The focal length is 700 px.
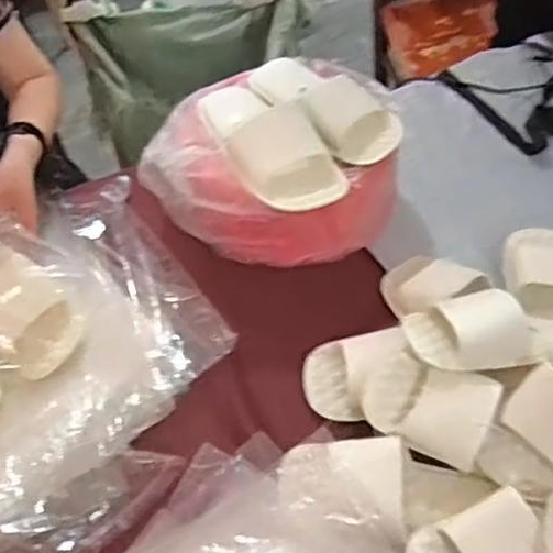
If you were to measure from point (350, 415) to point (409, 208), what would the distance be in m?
0.32

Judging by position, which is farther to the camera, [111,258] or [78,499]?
[111,258]

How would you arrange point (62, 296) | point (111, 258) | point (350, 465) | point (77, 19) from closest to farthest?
point (350, 465)
point (62, 296)
point (111, 258)
point (77, 19)

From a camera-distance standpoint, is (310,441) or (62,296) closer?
(310,441)

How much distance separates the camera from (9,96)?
993 mm

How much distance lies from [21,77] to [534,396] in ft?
2.61

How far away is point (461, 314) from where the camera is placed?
702mm

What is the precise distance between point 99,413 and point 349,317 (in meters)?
0.30

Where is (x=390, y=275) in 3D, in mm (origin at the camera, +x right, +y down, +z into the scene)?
(137, -1, 848)

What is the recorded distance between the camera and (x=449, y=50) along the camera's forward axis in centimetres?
145.4

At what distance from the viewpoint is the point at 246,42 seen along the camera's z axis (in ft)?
4.55

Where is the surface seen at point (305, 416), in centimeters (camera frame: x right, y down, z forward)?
(3.0, 14.7, 74.1)

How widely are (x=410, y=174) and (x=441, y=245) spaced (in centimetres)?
12.0

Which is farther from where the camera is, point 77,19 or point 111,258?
point 77,19

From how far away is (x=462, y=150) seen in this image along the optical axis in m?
0.97

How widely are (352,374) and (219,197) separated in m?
0.24

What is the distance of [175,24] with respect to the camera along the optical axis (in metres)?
1.31

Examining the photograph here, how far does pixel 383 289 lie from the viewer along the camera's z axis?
0.84m

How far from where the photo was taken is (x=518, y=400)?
670 mm

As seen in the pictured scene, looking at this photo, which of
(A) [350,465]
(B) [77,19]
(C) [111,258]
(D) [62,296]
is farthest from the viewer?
(B) [77,19]

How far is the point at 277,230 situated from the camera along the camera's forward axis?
82.7 centimetres

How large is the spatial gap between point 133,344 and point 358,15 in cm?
157.7

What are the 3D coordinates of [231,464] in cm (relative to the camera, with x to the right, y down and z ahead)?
(-4.3, 18.0, 67.5)
